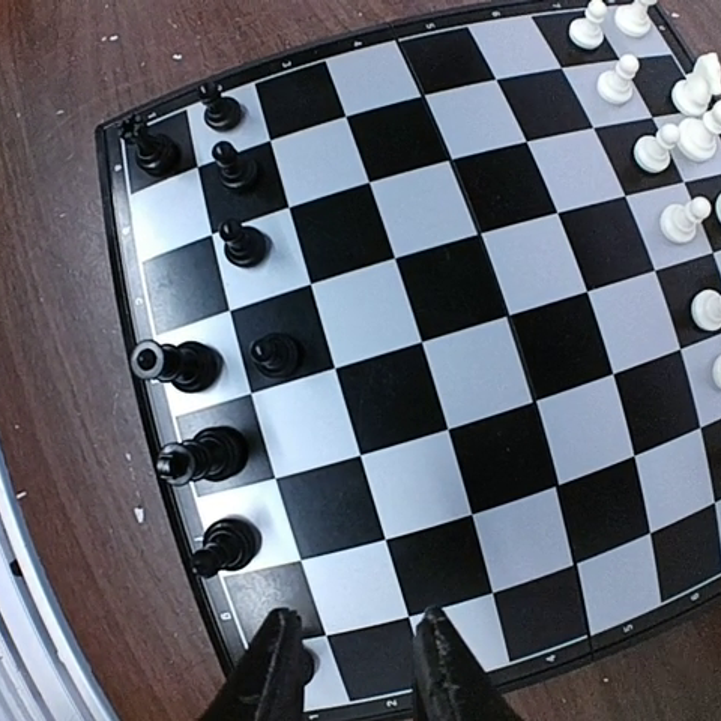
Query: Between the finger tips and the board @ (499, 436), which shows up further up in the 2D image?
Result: The board @ (499, 436)
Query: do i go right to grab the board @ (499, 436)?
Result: Yes
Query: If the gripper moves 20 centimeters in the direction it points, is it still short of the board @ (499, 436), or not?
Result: No
